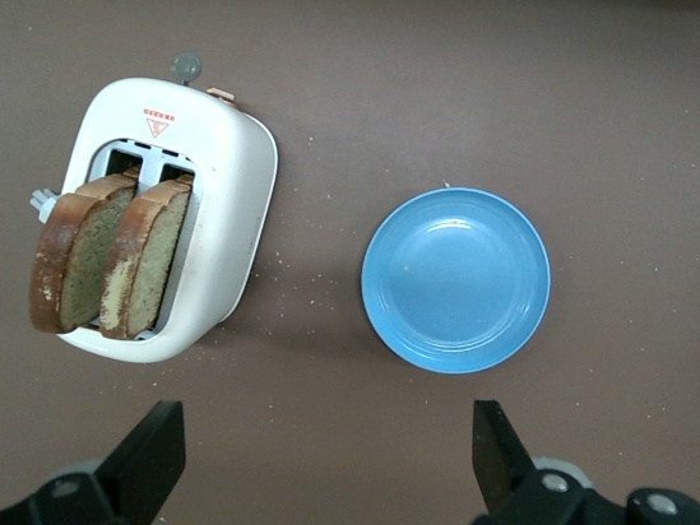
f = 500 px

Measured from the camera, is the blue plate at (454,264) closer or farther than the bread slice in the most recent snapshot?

Farther.

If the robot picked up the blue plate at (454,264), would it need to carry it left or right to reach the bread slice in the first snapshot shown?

Left.

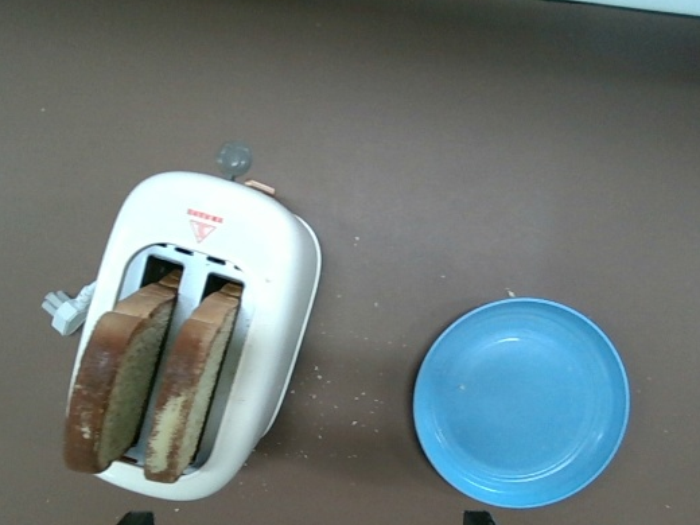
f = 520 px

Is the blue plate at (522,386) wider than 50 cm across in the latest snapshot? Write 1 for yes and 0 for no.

0

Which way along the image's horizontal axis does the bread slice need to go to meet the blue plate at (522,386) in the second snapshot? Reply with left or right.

Right.

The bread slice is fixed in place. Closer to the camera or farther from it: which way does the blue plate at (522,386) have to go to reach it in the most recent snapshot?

Closer.

